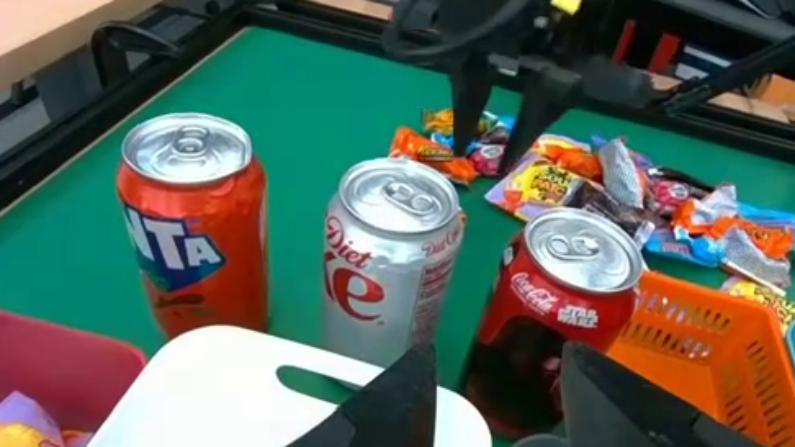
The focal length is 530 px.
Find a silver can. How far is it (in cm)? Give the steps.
Pixel: (391, 264)
Edges: (325, 243), (450, 279)
Span in pixels = sqrt((450 - 325)**2 + (279 - 243)**2) = 130 px
Physical span ~ 5.9 cm
Distance from the camera = focal length * physical span / span in pixels = 530 * 5.9 / 130 = 24.1 cm
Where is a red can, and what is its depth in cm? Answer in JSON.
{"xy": [556, 311], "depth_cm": 22.2}
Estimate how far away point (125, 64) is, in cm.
51.6
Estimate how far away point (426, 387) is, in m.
0.085
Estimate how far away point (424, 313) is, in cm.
25.7
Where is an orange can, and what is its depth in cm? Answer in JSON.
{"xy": [192, 220], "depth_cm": 22.7}
